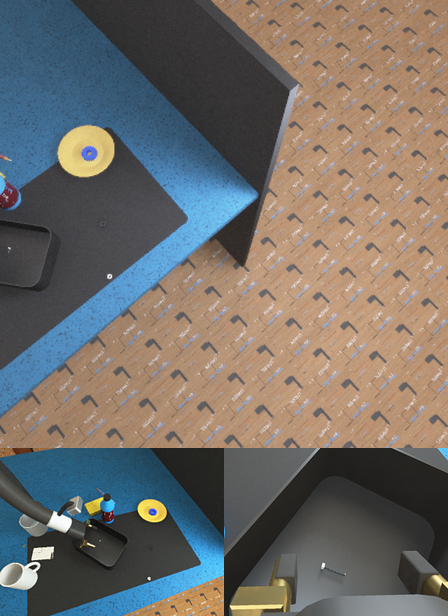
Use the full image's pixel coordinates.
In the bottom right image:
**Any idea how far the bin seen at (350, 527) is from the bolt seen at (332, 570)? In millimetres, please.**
Around 53 mm, point to point.

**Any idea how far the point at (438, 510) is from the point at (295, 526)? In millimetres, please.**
Around 149 mm, point to point.

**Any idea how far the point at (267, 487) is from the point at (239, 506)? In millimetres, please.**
Around 39 mm, point to point.

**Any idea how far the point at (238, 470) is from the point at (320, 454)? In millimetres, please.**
Around 109 mm, point to point.

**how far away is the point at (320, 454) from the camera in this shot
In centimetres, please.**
Estimated at 19.7 cm.

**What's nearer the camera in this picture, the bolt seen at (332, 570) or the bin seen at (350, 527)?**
Should be the bolt.

